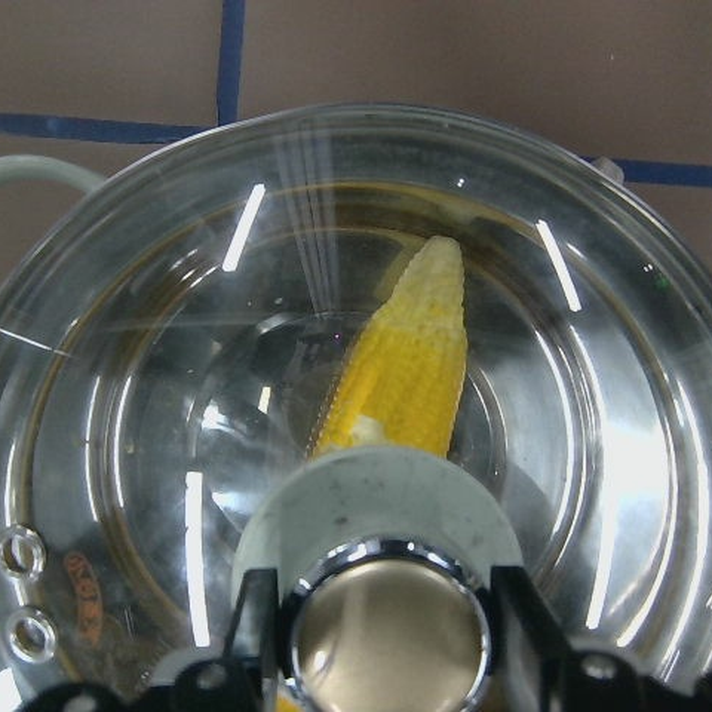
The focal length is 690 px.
what sideways move puts the gripper in line with the corn cob at pixel (396,393)? Tell me briefly. My estimate is 0.010 m to the right.
Robot, how far forward along the gripper's pointing direction is the corn cob at pixel (396,393) from your fingertips? Tell me briefly. 0.084 m.
camera view, up or down, to get the fingers pointed at the corn cob at pixel (396,393)
Tell me briefly. Up, toward the corn cob at pixel (396,393).
